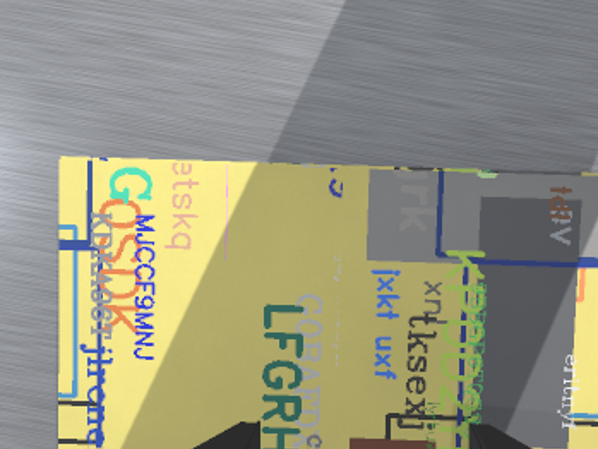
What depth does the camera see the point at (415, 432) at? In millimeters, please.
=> Close to 157 mm.
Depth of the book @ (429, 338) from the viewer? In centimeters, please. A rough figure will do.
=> 15 cm from the camera.
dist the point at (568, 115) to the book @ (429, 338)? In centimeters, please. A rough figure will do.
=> Approximately 9 cm.
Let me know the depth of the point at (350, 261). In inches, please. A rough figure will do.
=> Close to 6 in.
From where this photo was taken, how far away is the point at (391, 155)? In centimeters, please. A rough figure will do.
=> Approximately 17 cm.
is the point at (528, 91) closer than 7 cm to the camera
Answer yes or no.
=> no
